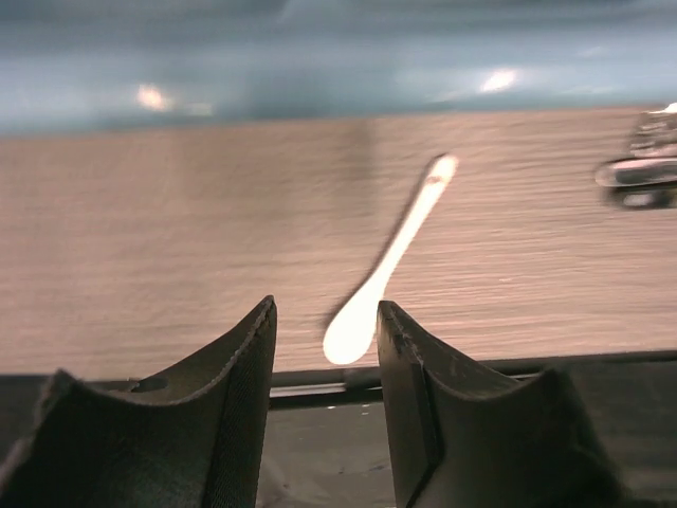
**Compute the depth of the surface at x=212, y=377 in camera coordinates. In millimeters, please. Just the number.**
81

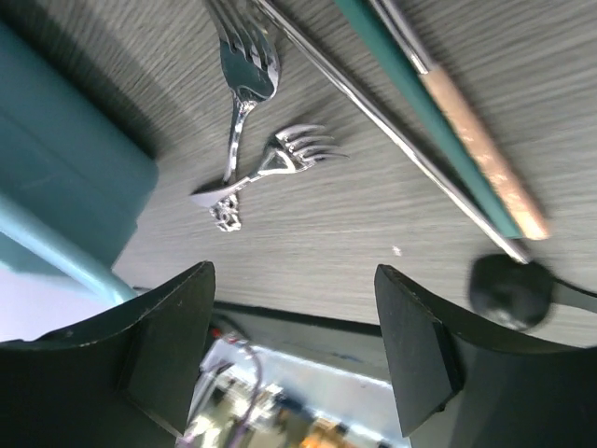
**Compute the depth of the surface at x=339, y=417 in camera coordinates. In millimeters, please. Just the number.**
787

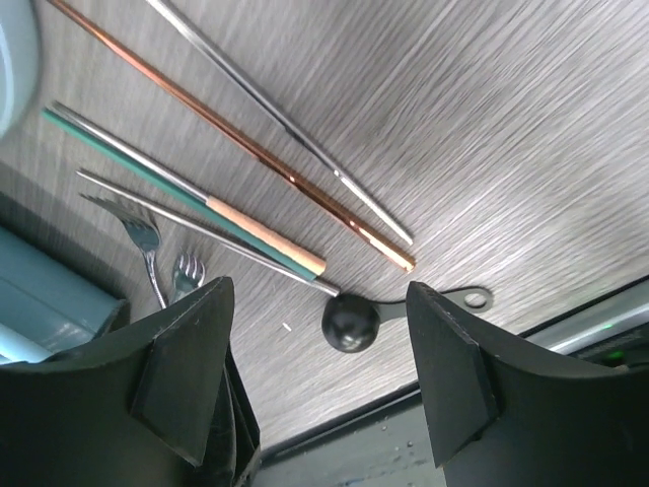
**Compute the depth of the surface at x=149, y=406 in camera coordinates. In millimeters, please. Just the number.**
80

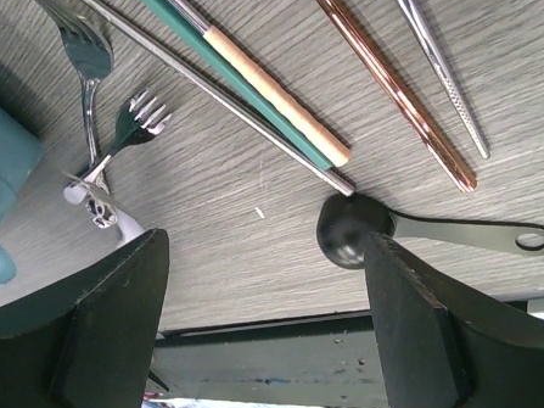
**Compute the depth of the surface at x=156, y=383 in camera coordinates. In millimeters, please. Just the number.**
579

